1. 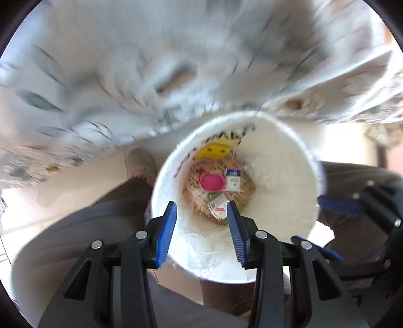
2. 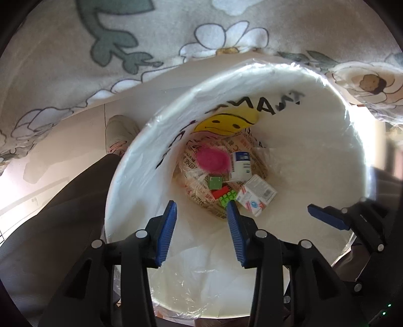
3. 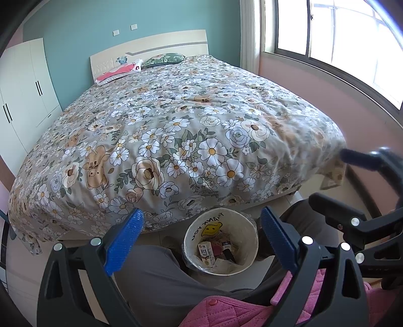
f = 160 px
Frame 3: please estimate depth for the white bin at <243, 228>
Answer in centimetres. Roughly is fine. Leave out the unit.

54

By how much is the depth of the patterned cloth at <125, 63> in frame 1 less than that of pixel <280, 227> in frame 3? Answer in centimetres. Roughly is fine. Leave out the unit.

4

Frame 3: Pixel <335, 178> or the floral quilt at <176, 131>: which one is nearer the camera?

floral quilt at <176, 131>

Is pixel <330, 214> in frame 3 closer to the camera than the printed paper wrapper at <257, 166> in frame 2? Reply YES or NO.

YES

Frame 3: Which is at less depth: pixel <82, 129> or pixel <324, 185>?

pixel <82, 129>

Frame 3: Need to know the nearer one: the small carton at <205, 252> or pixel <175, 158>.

pixel <175, 158>

